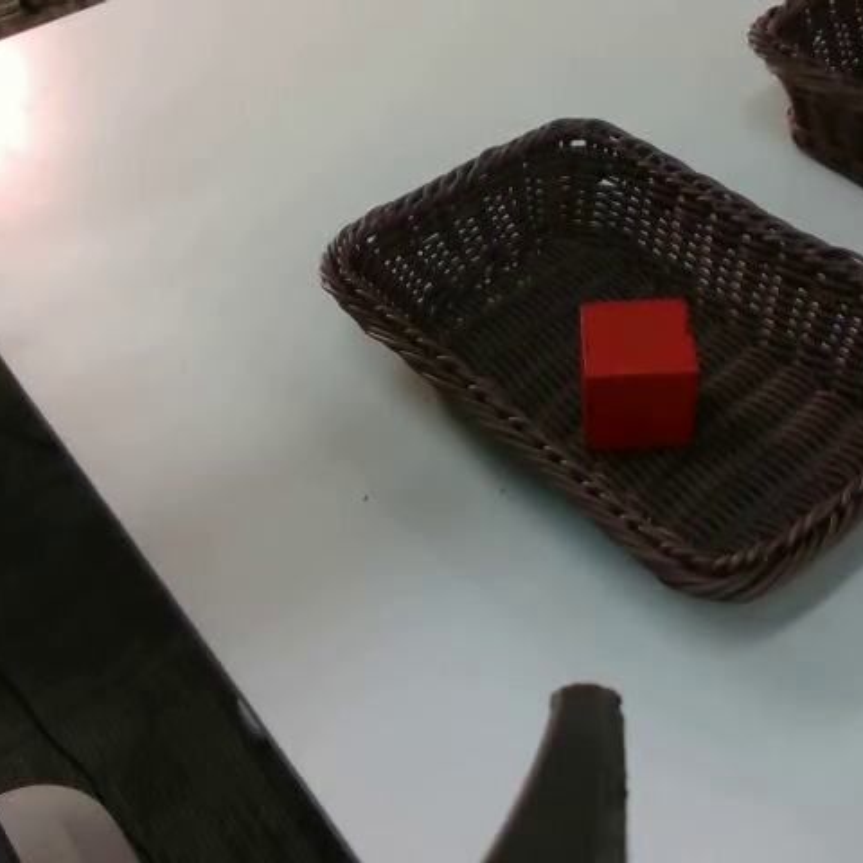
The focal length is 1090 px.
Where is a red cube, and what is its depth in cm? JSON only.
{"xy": [637, 373], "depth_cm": 47.5}
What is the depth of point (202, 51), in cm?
81.4
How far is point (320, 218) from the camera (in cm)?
66.7
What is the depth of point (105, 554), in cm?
148.3
